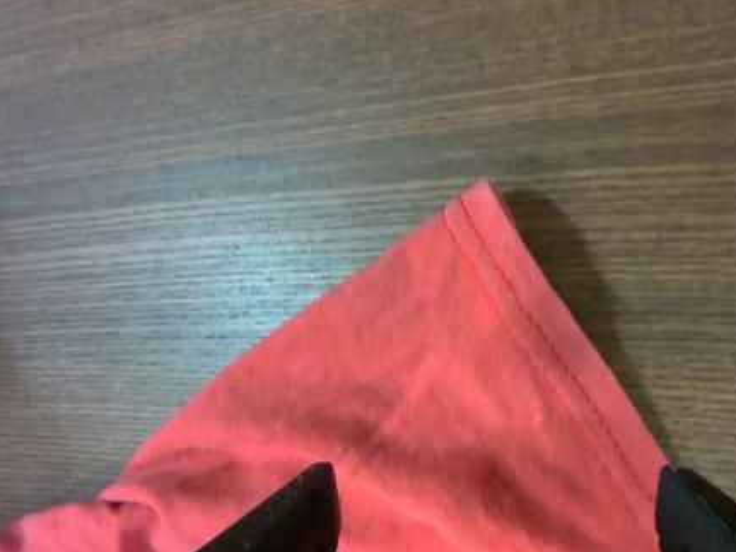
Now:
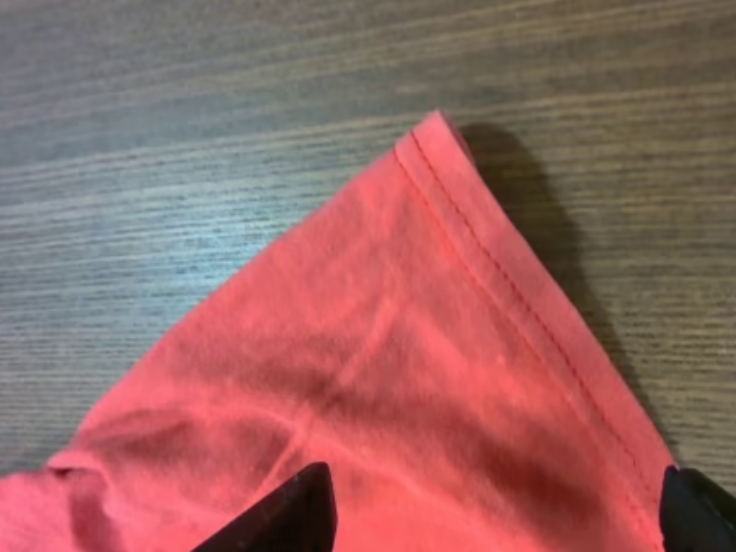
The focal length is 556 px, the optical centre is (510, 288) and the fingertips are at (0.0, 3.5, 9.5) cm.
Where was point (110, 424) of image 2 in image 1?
[160, 460]
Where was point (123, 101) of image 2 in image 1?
[188, 156]
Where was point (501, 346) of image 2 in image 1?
[538, 403]
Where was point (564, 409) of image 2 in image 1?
[598, 467]
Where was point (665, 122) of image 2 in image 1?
[698, 195]
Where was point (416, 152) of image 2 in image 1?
[464, 218]
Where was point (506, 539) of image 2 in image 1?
out of view
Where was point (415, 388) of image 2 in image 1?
[455, 441]
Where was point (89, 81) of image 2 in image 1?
[158, 136]
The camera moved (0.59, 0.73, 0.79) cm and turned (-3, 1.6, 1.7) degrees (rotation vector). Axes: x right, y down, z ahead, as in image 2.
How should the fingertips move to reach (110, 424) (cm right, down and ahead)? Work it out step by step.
In image 1: (160, 460)
Lens distortion: small
With the camera's turn undone = (160, 460) rotated by (3, -1.6, -1.7) degrees = (148, 442)
Shift in x = 148 − 110 = 38 px
Pixels from centre = 148 − 510 = -362 px
Depth = (focal length × move right − pixels from centre × move ahead) / shift = (556 × 0.59 − (-362) × 0.79) / 38 = (328.04 − (-285.98)) / 38 = 614.02 / 38 = 16.2 cm
Right of the camera ≈ -11.8 cm
Down from the camera ≈ 4.0 cm
Offset = (right, down, depth) − fingertips = (-11.8, 4.0, 16.2) − (0.0, 3.5, 9.5) = (-11.8, 0.5, 6.7) cm
Would closing now pinch that exact spot? no
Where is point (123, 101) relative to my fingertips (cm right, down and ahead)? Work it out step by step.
In image 1: (188, 156)
Lens distortion: small
With the camera's turn undone = (188, 156) rotated by (3, -1.6, -1.7) degrees = (158, 132)
Shift in x = 158 − 123 = 35 px
Pixels from centre = 158 − 510 = -352 px
Depth = (focal length × move right − pixels from centre × move ahead) / shift = (556 × 0.59 − (-352) × 0.79) / 35 = (328.04 − (-278.08)) / 35 = 606.12 / 35 = 17.3 cm
Right of the camera ≈ -12.2 cm
Down from the camera ≈ -5.9 cm
Offset = (right, down, depth) − fingertips = (-12.2, -5.9, 17.3) − (0.0, 3.5, 9.5) = (-12.2, -9.4, 7.8) cm
Would closing now pinch that exact spot? no
